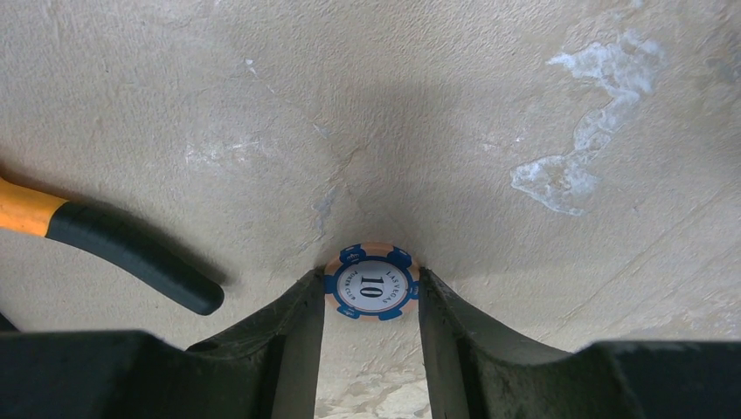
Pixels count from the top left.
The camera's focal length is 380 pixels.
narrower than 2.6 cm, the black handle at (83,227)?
Yes.
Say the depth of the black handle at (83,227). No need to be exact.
12 cm.
